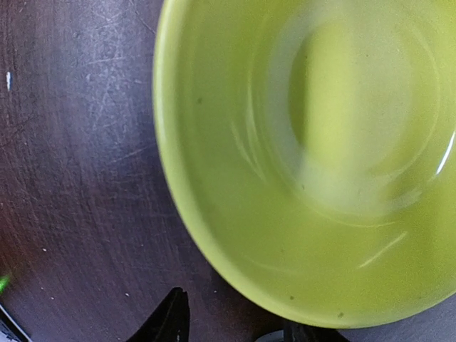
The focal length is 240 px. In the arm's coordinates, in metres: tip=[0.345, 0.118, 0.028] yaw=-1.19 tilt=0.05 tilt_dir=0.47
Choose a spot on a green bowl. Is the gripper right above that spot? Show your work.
Green bowl: at (304, 113)
Where the gripper would land: (235, 268)
Error right in the image: about 0.024 m
Error up in the image: about 0.073 m
Image right, in the arm's axes = (cos(yaw), sin(yaw)) = (cos(-1.19), sin(-1.19)) = (0.372, -0.928)
Image up, in the arm's axes = (-sin(yaw), cos(yaw)) = (0.928, 0.372)
Move = error right * image right + error up * image up = 0.024 * (0.372, -0.928) + 0.073 * (0.928, 0.372) = (0.077, 0.005) m
Target = tip + move = (0.345, 0.118) + (0.077, 0.005) = (0.422, 0.123) m
Length of the move = sqrt(0.077^2 + 0.005^2) = 0.077 m
Lined up (within 0.02 m)? 0.077 >= 0.02, so no
